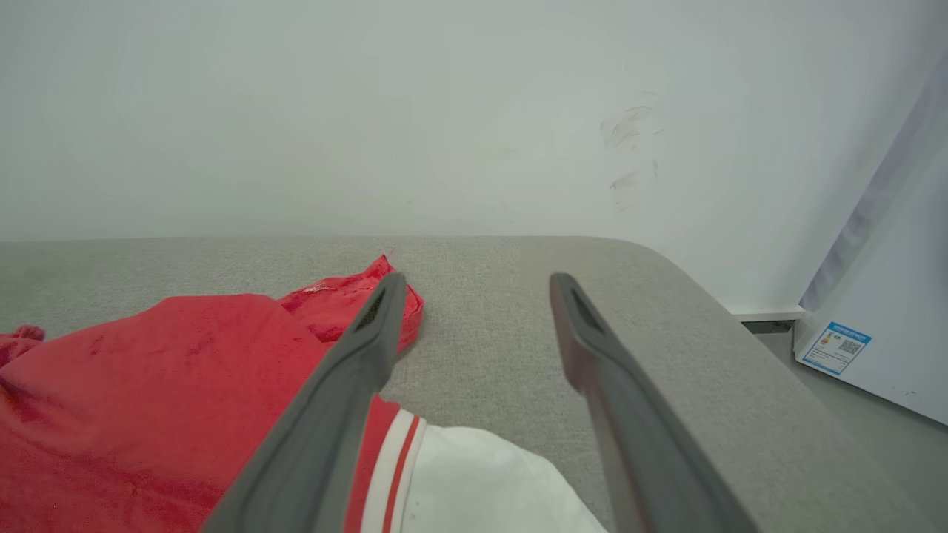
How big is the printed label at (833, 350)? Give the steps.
True span: about 9.9 cm
Edge pixels: (820, 367), (852, 329)
Span in pixels = sqrt((852 - 820)^2 + (367 - 329)^2) = 50 px
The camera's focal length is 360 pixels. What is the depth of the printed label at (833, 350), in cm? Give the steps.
Distance = focal length * true span / span in pixels = 360 * 9.9 / 50 = 71.3 cm
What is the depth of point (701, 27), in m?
0.51
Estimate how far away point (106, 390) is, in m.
0.19
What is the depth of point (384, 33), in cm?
48.5
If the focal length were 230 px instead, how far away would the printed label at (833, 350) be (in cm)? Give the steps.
Distance = focal length * true span / span in pixels = 230 * 9.9 / 50 = 45.5 cm
